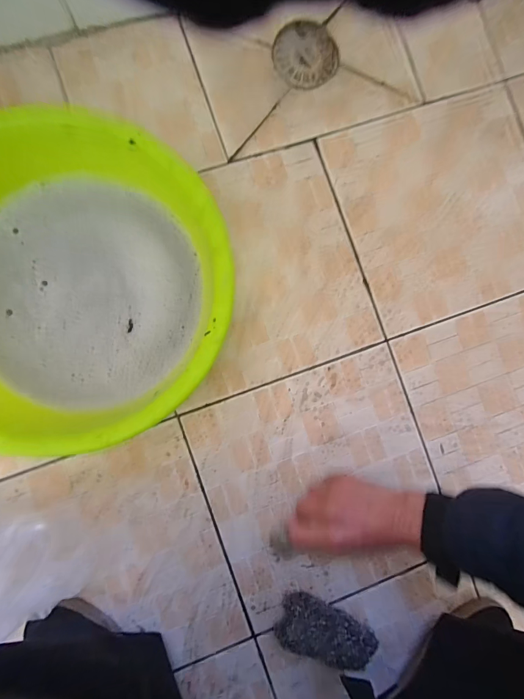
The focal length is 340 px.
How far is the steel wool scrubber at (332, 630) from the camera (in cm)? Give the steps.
Edges: (282, 600), (377, 648)
Actual span ~ 13.4 cm
Span in pixels = sqrt((377 - 282)**2 + (648 - 600)**2) = 106 px
Distance = focal length * actual span / span in pixels = 340 * 13.4 / 106 = 43.0 cm
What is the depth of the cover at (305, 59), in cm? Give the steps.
Edges: (305, 19), (305, 90)
Actual span ~ 10.3 cm
Span in pixels = 90 - 19 = 71 px
Distance = focal length * actual span / span in pixels = 340 * 10.3 / 71 = 49.3 cm
